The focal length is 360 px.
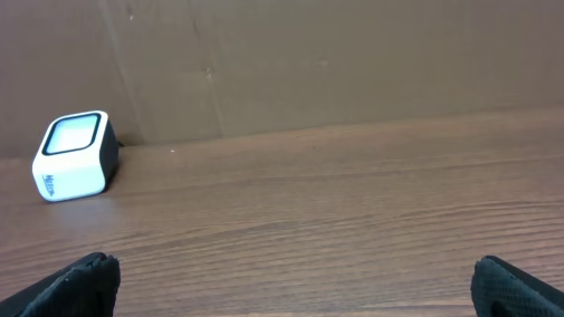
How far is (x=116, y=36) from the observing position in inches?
23.27

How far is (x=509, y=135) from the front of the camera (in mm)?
520

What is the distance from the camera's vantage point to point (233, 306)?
0.32m

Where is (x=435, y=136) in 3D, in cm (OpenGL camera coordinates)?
(23.8, 3.4, -55.0)

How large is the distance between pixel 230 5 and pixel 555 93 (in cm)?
57.3

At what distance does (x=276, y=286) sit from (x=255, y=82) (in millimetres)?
375

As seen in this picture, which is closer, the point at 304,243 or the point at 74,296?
the point at 74,296

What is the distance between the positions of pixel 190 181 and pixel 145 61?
0.23m

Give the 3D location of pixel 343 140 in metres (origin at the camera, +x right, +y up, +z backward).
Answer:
(0.101, 0.031, -0.587)

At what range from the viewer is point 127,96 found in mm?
642

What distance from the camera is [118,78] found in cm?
62.7

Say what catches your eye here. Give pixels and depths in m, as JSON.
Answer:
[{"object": "brown cardboard wall", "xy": [337, 32], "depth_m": 0.570}]

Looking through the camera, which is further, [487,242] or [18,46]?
[18,46]

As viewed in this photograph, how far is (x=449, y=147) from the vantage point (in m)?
0.52

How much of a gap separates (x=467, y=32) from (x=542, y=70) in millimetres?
154

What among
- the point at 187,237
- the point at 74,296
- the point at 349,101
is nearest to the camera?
the point at 74,296

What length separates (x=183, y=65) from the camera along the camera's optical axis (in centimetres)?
60.9

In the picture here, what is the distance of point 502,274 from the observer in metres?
0.08
